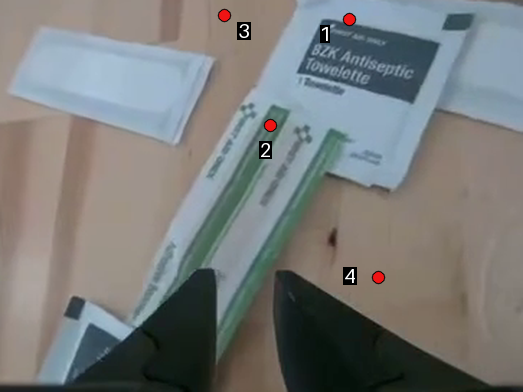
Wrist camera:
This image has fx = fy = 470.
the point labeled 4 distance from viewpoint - 127mm
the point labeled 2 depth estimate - 146mm
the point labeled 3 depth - 161mm
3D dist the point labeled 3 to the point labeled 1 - 43mm
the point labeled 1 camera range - 147mm
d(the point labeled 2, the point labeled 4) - 55mm
